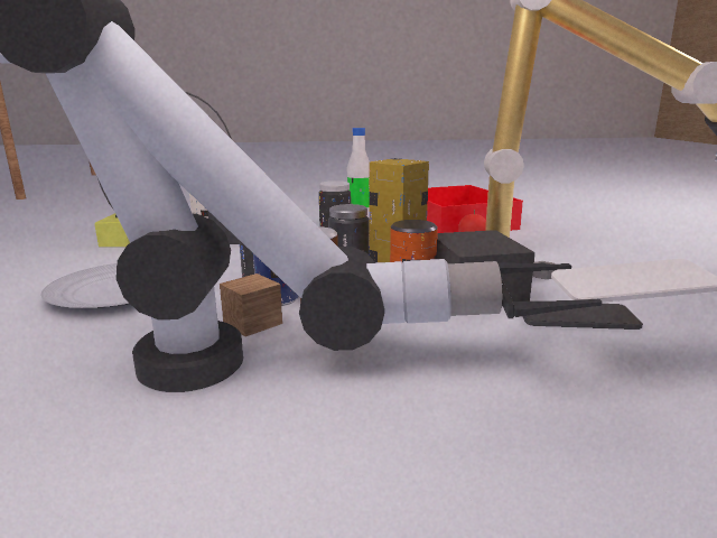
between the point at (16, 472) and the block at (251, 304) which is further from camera It's the block at (251, 304).
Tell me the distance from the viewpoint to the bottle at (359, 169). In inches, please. I'd estimate 48.1 in.
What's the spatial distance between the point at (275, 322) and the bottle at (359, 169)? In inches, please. About 24.5 in, straight-line.
